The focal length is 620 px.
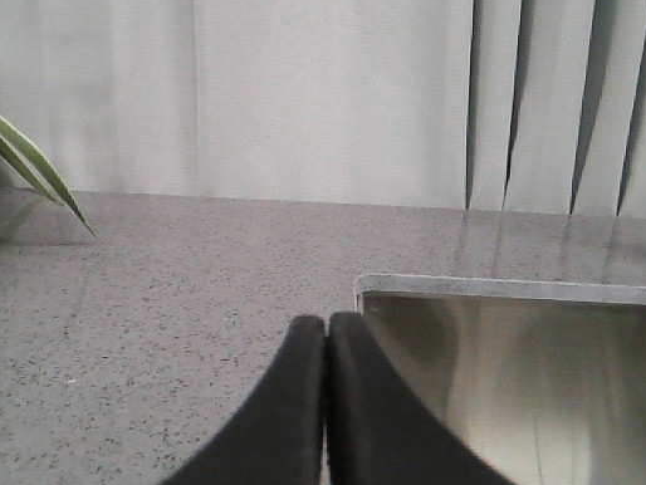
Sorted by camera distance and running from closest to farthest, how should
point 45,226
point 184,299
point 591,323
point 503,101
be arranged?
point 184,299 → point 591,323 → point 45,226 → point 503,101

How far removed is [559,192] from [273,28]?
1.076ft

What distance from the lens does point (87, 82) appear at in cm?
60.2

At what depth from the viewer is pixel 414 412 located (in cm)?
7.9

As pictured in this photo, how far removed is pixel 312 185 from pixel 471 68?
19.4 centimetres

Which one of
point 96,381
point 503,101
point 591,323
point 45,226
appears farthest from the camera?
point 503,101

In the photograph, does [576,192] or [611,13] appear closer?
[611,13]

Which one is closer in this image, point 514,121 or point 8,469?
point 8,469

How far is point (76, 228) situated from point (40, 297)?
0.13m

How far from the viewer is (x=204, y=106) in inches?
23.42

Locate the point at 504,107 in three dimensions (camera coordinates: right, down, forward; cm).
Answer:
(17.7, -13.2, 59.5)

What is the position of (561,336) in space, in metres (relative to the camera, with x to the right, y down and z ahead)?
(0.184, 0.072, 0.486)

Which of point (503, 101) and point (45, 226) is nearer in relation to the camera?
point (45, 226)

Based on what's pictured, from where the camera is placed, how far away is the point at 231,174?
62.1cm

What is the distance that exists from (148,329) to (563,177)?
434 mm

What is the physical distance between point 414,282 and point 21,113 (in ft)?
1.40

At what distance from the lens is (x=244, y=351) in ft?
1.20

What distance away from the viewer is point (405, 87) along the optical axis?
59.3cm

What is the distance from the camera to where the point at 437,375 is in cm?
49.7

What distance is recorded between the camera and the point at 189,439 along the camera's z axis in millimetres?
295

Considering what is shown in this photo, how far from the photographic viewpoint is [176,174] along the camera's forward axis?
2.047 feet

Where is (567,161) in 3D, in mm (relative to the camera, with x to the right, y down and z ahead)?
(242, -81, 610)

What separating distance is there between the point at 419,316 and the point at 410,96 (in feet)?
0.76
